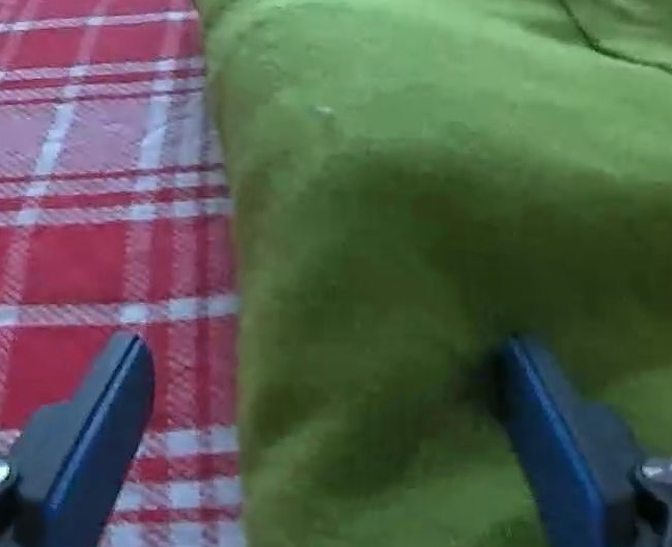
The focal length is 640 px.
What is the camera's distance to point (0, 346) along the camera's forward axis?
15.7cm

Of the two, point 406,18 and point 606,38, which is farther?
point 606,38

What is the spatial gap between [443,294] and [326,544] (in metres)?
0.05

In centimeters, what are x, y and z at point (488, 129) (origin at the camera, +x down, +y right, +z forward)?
(-3.1, 3.3, 13.3)

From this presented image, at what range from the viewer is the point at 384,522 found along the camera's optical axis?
103 millimetres

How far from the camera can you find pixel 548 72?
6.39 inches

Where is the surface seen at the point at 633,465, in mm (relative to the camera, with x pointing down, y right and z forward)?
(28, 42, 81)

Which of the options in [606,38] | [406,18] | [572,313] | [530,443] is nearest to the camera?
[530,443]

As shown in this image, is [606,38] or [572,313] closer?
[572,313]

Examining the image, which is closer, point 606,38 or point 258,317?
point 258,317

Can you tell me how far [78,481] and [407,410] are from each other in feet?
0.19

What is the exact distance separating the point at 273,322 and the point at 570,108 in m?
0.09

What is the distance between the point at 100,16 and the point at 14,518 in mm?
264

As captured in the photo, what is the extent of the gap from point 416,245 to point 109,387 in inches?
2.44

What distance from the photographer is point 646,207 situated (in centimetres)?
12.5

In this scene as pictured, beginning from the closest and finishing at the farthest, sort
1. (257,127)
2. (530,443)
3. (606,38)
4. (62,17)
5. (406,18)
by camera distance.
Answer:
(530,443) < (257,127) < (406,18) < (606,38) < (62,17)

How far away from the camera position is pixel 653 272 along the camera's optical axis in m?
0.12

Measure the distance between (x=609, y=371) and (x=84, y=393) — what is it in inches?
3.85

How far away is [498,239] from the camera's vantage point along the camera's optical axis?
0.12 m

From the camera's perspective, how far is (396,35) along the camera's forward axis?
6.50 inches

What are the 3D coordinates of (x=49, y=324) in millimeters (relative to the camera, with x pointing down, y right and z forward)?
(16, -79, 163)

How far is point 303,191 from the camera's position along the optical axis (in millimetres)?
127

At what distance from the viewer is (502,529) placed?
0.317ft
